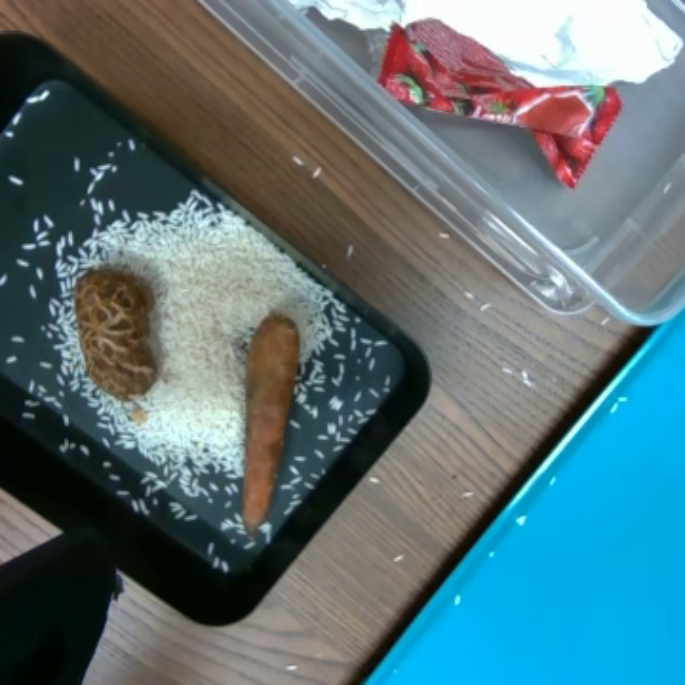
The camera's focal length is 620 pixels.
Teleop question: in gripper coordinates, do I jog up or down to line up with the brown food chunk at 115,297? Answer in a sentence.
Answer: In the gripper's frame, pointing straight at the brown food chunk at 115,297 requires the gripper to move down.
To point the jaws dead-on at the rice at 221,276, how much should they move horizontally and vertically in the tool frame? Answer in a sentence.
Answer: To center the rice at 221,276 on the tool axis, the gripper moves 10.0 centimeters to the left and 4.2 centimeters down.
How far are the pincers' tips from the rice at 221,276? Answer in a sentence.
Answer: The Euclidean distance from the gripper fingertips to the rice at 221,276 is 26.9 centimeters.
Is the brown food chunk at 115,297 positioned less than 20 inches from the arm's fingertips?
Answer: Yep.
